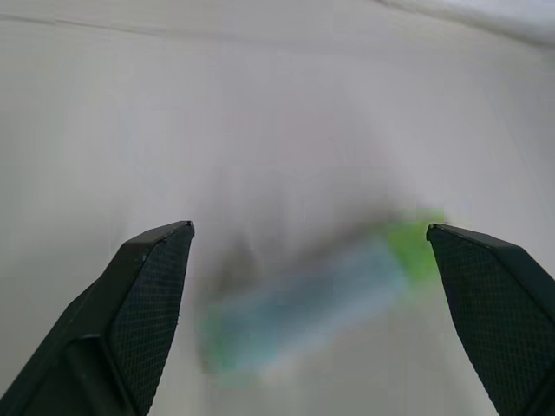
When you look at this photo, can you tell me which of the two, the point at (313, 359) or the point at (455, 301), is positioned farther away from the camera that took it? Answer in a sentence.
Checking the point at (313, 359) against the point at (455, 301), the farther from the camera turns out to be the point at (313, 359).

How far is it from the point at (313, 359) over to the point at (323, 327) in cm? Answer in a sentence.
The distance from the point at (313, 359) to the point at (323, 327) is 1.3 cm.

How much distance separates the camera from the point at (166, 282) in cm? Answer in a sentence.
The camera sees the point at (166, 282) at a depth of 8.1 cm.

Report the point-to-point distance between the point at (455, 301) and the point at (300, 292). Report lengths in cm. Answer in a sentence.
The point at (300, 292) lies at a distance from the point at (455, 301) of about 6.5 cm.

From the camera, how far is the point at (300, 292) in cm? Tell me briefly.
The camera depth at the point at (300, 292) is 14.0 cm.

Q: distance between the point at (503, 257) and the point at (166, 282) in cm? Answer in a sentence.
As the crow flies, the point at (503, 257) to the point at (166, 282) is 7.4 cm.

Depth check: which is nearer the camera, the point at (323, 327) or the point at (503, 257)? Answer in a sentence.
Between the point at (323, 327) and the point at (503, 257), the one more in the foreground is the point at (503, 257).

